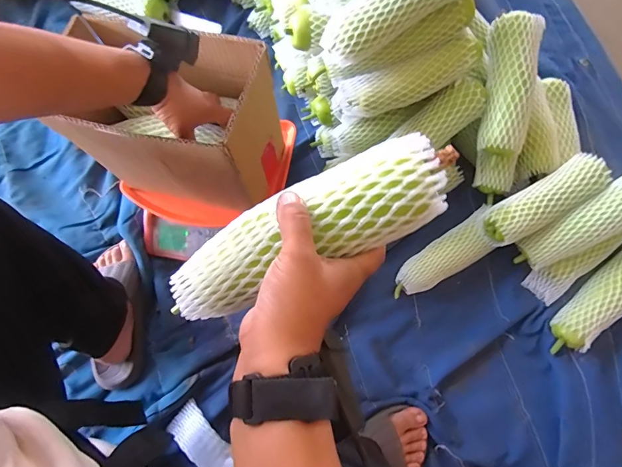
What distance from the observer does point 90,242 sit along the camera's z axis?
80.7 centimetres

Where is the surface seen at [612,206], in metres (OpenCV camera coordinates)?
(0.513, -0.047, 0.653)

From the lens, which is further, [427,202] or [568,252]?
[568,252]

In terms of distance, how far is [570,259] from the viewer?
2.273 ft

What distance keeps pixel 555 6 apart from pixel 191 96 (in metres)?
1.00

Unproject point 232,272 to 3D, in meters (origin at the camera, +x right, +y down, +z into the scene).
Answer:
(-0.059, 0.029, 0.292)

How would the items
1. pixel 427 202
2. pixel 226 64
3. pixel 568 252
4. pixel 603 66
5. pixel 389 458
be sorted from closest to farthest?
1. pixel 427 202
2. pixel 226 64
3. pixel 389 458
4. pixel 568 252
5. pixel 603 66

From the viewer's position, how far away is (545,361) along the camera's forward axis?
69.1cm

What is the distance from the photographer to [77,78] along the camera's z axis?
0.36 meters

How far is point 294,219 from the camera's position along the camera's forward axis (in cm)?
25.3

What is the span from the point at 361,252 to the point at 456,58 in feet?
1.62

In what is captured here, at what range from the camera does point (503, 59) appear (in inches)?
25.28

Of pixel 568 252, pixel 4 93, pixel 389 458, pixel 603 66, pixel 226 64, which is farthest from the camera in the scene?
pixel 603 66

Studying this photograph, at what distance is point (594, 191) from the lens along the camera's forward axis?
2.179ft

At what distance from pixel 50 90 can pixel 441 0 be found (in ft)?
1.71

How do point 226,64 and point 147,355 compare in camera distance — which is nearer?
point 226,64

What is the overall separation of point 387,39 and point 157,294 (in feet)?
2.01

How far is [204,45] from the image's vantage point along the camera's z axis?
49.9 cm

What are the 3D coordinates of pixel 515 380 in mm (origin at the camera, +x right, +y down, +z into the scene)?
(362, 260, 693)

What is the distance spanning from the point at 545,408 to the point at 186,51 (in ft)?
2.56

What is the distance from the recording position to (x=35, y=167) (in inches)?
36.07

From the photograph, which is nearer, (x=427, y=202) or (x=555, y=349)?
(x=427, y=202)

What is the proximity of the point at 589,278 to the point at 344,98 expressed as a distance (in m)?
0.55
